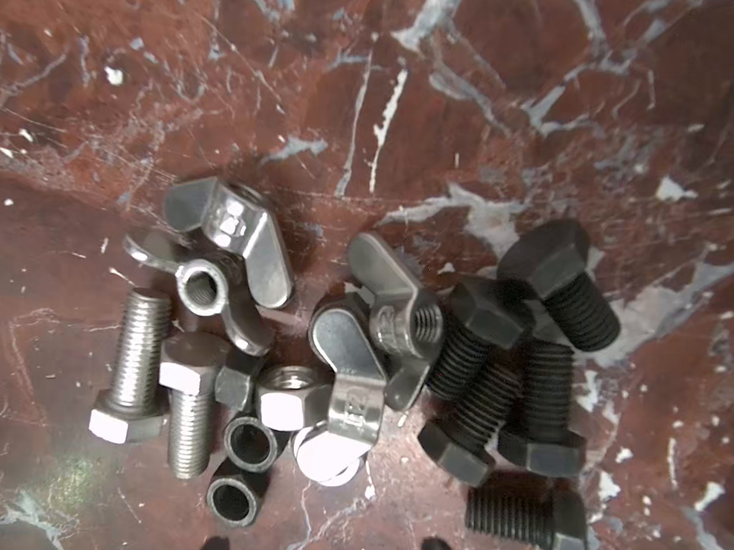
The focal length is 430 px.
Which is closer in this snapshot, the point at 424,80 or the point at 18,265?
the point at 424,80

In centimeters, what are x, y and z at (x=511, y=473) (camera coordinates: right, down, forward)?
(4.8, 6.4, 14.8)

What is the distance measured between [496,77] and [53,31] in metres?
0.144

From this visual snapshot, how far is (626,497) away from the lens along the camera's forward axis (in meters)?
0.144

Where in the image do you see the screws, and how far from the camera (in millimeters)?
(132, 357), 140 millimeters

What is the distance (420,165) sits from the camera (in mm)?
135

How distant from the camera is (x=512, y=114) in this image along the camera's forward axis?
13.0 centimetres

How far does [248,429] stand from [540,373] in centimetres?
9.9

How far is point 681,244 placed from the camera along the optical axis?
0.130 meters

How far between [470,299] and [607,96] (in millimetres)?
62

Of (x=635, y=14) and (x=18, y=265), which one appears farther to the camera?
(x=18, y=265)

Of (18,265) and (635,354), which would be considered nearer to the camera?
(635,354)

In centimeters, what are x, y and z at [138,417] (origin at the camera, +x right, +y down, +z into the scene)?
(-8.1, 4.7, 14.0)

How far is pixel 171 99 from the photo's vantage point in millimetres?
139

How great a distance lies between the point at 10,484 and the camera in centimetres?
17.7

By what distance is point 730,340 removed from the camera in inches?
5.24

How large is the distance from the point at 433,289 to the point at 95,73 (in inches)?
5.18

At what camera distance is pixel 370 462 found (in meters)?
0.153
